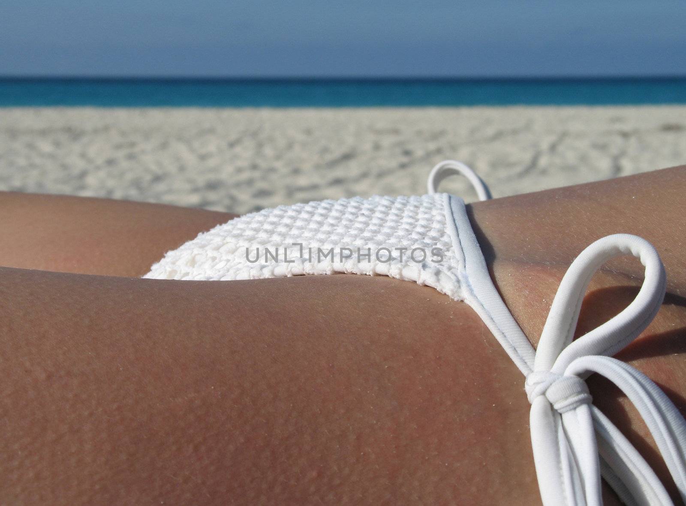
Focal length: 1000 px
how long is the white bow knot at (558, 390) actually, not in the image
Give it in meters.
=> 0.023 m
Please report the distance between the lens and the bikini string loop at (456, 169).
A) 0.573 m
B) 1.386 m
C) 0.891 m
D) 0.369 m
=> A
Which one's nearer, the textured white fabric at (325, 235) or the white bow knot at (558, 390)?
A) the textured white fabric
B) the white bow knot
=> B
